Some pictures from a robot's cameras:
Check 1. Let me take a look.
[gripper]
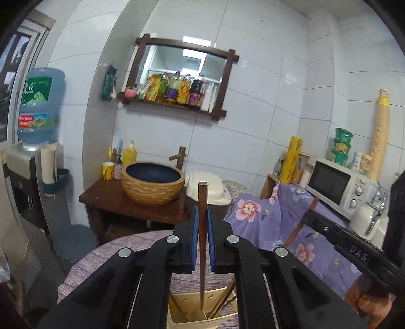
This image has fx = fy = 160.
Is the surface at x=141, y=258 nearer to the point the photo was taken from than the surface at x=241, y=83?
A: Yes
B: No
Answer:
A
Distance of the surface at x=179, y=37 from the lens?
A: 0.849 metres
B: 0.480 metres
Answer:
A
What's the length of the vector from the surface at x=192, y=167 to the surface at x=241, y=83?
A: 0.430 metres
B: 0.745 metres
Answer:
B
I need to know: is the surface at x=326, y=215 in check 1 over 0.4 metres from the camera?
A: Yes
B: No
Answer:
A
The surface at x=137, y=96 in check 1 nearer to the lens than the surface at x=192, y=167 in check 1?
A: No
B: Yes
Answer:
B
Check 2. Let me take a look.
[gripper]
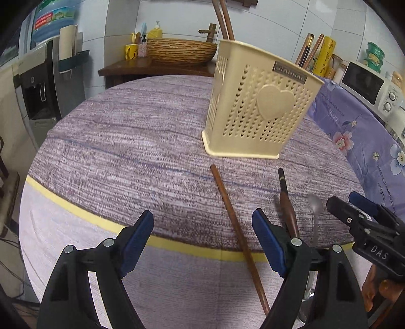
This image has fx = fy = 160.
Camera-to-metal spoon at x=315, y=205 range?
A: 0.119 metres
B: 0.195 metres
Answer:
B
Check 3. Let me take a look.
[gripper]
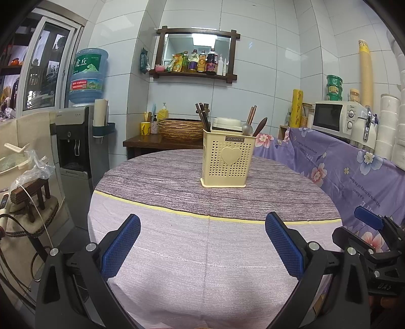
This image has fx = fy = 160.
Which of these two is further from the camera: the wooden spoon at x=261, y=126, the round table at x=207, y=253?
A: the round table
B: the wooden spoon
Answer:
B
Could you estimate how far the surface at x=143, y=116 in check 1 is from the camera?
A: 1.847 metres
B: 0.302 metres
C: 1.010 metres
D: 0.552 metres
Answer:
C
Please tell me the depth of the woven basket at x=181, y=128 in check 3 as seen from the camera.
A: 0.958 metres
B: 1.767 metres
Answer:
A
